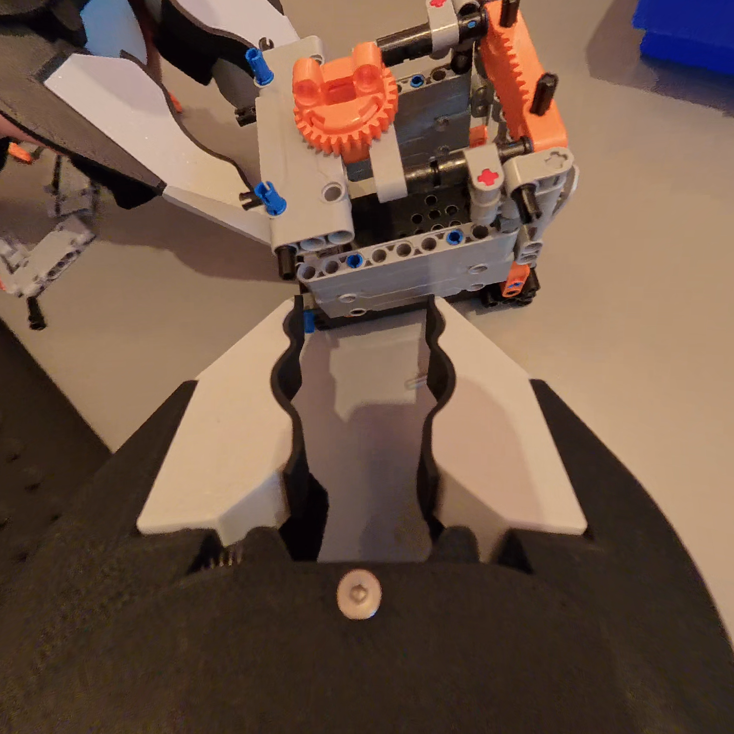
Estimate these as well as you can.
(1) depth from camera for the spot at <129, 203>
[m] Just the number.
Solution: 0.154
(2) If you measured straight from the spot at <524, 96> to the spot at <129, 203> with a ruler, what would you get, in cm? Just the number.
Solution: 15.5
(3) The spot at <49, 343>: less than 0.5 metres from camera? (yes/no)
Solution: yes
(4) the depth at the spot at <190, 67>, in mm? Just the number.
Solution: 151
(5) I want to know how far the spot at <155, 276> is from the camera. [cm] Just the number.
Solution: 22.4
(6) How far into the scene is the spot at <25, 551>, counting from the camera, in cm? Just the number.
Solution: 18.7
